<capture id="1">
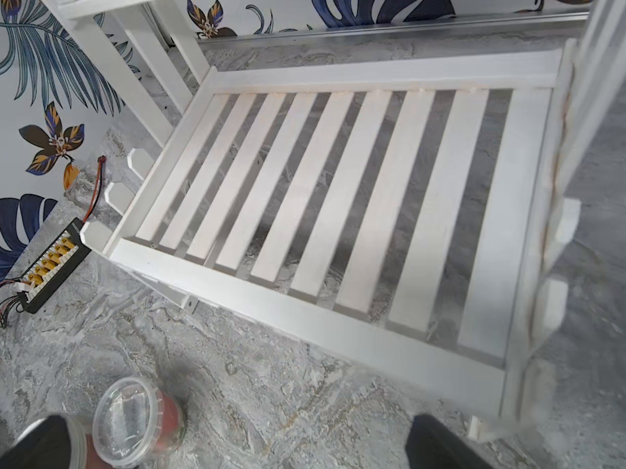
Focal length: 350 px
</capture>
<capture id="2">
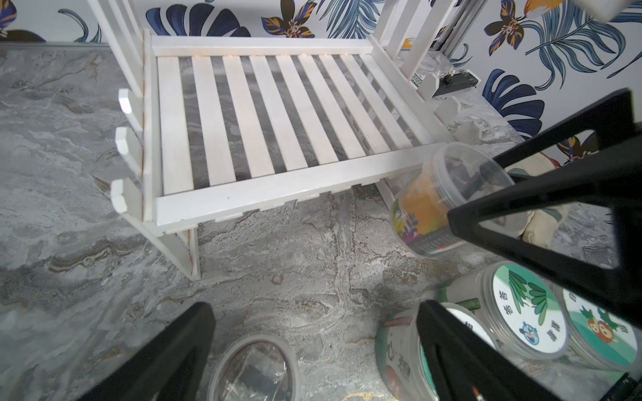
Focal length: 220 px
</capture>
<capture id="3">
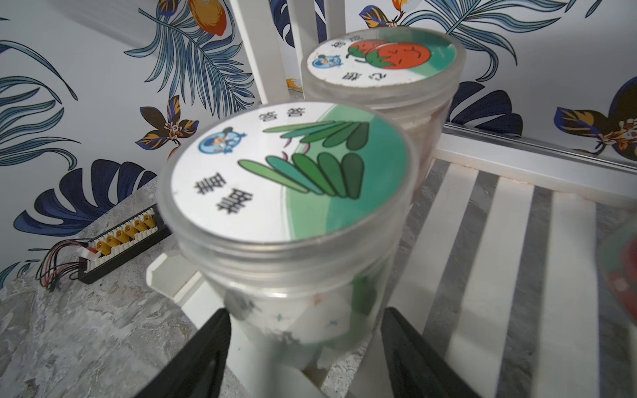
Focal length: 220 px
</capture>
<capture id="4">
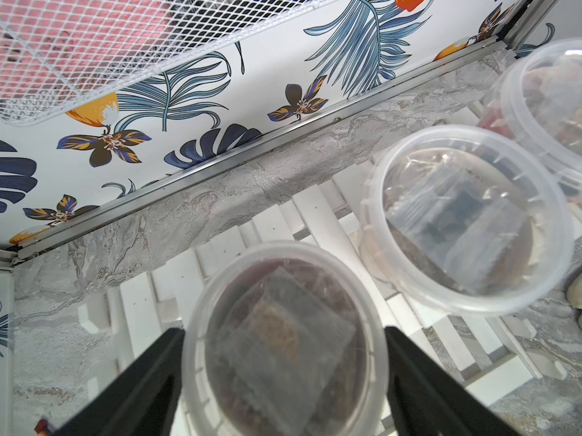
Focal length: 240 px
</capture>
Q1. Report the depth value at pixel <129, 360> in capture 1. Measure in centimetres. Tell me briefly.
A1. About 38.0cm.

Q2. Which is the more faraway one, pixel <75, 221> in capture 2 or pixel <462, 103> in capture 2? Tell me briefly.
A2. Pixel <462, 103> in capture 2.

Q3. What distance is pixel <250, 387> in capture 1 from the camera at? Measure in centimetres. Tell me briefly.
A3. Estimated at 33.8cm.

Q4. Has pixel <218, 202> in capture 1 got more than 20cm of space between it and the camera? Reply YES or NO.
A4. YES

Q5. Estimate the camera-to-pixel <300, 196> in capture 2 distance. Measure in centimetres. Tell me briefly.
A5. Its depth is about 17.9cm.

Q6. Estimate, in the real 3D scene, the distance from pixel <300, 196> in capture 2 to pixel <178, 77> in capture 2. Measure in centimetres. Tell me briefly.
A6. I get 17.3cm.

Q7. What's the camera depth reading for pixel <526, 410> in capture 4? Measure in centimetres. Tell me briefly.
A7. Looks like 35.9cm.

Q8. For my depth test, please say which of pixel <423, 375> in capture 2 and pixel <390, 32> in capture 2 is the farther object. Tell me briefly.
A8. That's pixel <390, 32> in capture 2.

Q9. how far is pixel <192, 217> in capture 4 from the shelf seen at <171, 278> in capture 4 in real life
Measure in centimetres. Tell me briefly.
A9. Around 33.1cm, point to point.

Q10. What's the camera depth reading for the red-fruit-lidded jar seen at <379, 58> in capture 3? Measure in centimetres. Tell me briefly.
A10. Approximately 11.8cm.

